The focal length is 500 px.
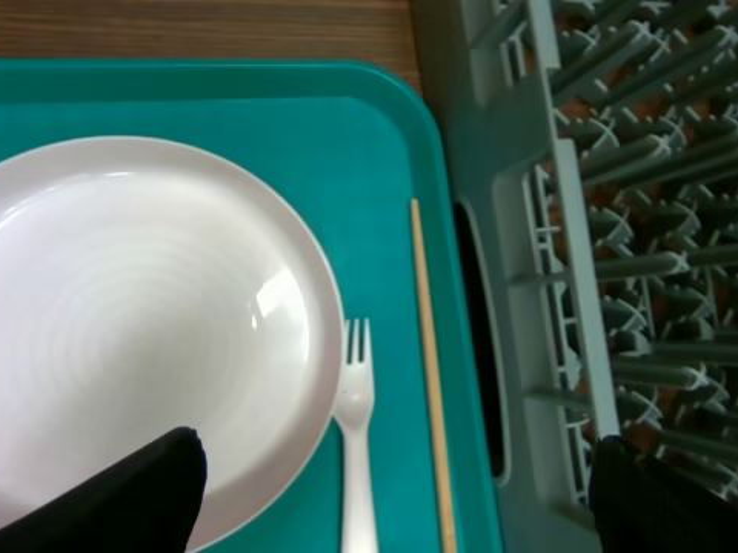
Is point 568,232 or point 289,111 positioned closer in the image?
point 568,232

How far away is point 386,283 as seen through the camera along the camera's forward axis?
270 mm

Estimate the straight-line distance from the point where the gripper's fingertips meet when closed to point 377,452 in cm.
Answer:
17.5

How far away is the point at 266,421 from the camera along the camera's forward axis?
246 millimetres

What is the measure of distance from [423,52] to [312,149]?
0.087 meters

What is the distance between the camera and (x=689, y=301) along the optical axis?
11.41 inches

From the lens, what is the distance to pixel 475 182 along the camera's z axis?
248 mm

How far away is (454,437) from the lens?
10.63 inches

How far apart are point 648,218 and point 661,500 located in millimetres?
276

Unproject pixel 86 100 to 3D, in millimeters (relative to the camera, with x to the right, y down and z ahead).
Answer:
(-133, -83, 243)

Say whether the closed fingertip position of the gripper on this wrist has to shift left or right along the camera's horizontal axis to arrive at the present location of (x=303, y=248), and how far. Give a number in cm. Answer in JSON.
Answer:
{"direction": "left", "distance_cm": 3.6}

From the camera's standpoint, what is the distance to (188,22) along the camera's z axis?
0.860ft

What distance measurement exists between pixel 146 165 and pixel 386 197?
4.67 inches

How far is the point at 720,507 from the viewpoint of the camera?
62mm

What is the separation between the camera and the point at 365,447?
0.827 feet

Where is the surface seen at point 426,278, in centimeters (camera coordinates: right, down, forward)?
(3.2, 0.1, 27.3)

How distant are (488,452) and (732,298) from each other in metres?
0.199

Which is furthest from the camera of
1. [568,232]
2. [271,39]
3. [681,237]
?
[681,237]

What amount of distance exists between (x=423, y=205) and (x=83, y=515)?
0.758 feet

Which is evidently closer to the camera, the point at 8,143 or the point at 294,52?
the point at 8,143

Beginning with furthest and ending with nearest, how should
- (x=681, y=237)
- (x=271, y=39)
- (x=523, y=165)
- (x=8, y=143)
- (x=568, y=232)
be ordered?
1. (x=681, y=237)
2. (x=271, y=39)
3. (x=8, y=143)
4. (x=523, y=165)
5. (x=568, y=232)

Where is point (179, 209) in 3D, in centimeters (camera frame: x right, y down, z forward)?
(-9.0, -3.2, 24.3)

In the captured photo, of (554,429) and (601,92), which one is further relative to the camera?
(601,92)

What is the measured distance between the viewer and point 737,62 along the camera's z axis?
0.268m

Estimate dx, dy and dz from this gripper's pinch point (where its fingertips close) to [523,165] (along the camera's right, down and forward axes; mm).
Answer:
(62, -82, 117)

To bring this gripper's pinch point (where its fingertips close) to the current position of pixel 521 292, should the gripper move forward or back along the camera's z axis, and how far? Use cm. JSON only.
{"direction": "forward", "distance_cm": 13.4}

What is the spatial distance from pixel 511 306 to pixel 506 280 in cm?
1.3
